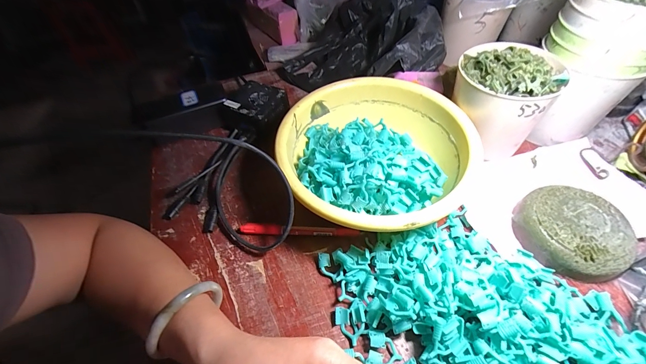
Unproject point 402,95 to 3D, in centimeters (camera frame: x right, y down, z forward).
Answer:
(10.9, -11.9, 39.7)

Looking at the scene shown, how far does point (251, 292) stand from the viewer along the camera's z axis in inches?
12.29

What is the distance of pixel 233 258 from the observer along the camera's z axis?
13.26 inches

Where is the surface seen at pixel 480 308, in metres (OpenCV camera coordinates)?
(0.136, 0.109, 0.249)

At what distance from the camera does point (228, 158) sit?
1.337 ft

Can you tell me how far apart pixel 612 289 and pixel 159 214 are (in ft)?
1.712

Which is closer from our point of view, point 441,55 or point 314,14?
point 441,55

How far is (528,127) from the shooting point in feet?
1.163

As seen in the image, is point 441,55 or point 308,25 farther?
point 308,25

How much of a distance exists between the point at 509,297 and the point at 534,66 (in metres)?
0.244

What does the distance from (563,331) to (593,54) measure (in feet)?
0.933

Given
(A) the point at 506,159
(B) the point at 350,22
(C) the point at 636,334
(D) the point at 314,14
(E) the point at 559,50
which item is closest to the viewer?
(C) the point at 636,334

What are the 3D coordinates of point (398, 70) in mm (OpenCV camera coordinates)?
(110, -162, 420)

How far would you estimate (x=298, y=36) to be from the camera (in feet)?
2.100

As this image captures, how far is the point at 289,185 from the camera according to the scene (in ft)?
0.973

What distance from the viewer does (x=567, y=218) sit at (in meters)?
0.306

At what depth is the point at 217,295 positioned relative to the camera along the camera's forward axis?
272 mm

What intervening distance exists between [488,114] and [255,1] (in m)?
0.556

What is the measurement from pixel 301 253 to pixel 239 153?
0.181 meters

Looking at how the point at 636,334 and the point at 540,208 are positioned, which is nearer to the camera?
the point at 636,334

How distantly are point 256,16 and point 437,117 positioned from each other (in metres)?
0.557

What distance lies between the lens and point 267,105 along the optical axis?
0.434 meters

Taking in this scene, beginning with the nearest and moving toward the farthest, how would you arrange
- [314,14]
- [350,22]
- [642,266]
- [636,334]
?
[636,334]
[642,266]
[350,22]
[314,14]
